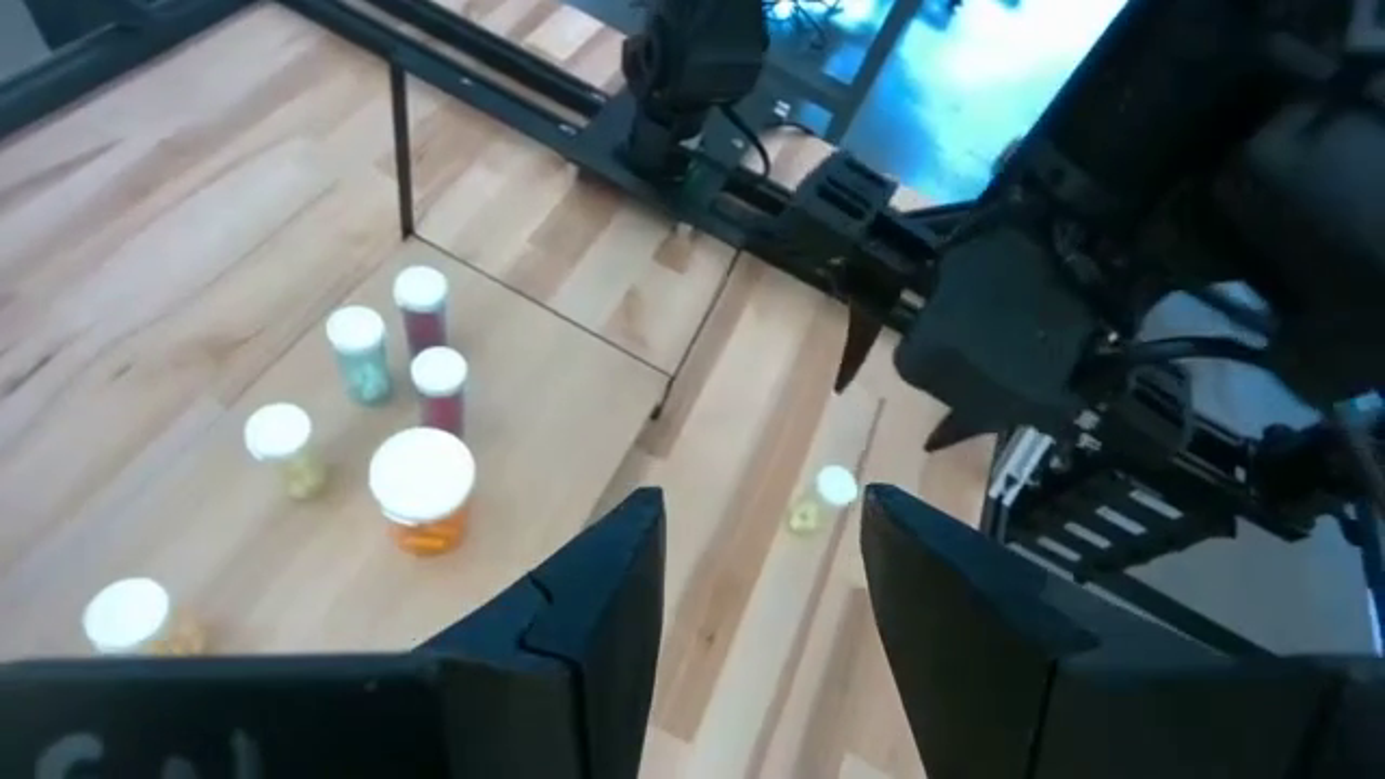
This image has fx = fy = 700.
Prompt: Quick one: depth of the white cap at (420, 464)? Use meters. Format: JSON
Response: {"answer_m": 0.322}

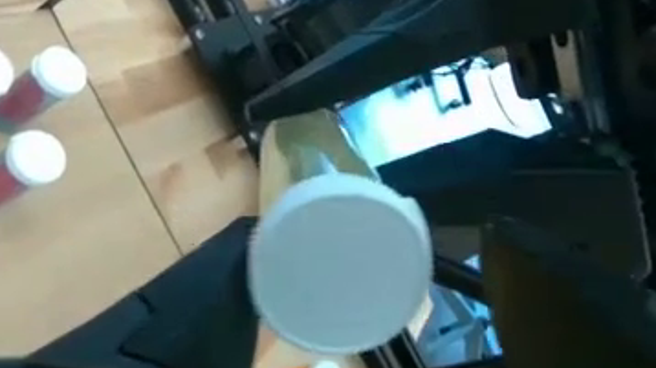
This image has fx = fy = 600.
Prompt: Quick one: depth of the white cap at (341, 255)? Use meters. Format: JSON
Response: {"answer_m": 0.088}

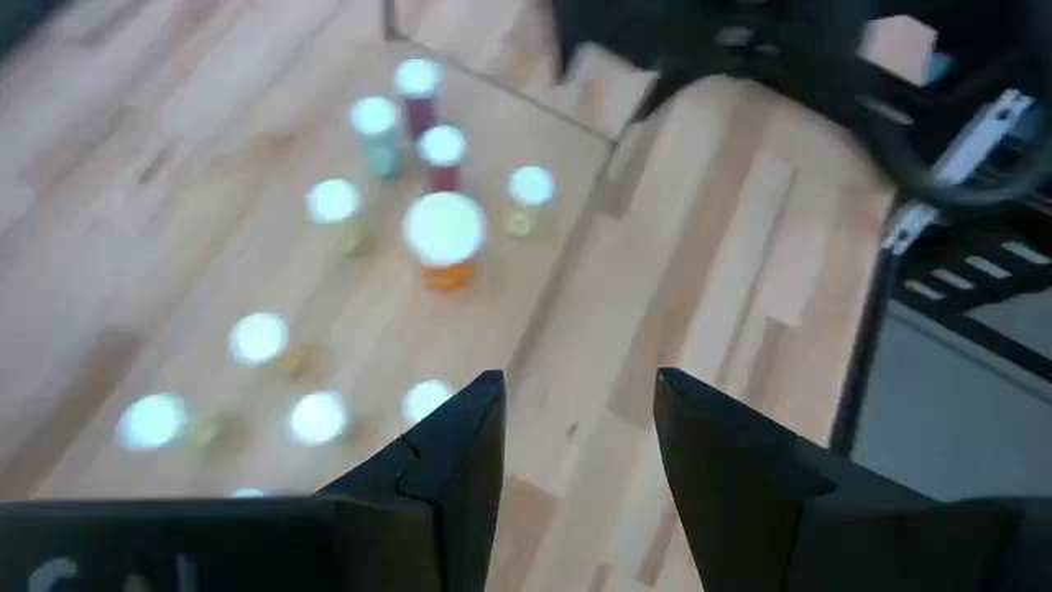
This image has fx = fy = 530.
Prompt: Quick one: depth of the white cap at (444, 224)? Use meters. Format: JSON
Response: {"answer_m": 0.316}

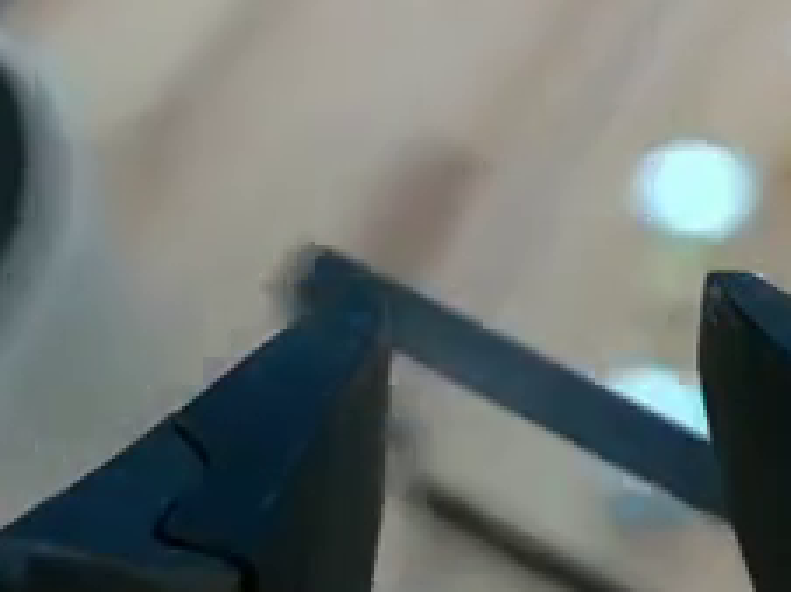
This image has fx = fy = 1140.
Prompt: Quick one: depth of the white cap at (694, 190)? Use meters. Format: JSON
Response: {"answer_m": 0.285}

